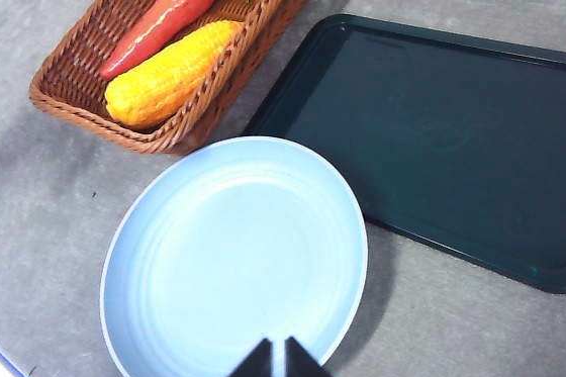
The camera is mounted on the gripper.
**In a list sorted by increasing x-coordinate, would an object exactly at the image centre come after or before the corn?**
After

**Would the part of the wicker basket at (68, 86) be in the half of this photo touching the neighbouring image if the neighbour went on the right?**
No

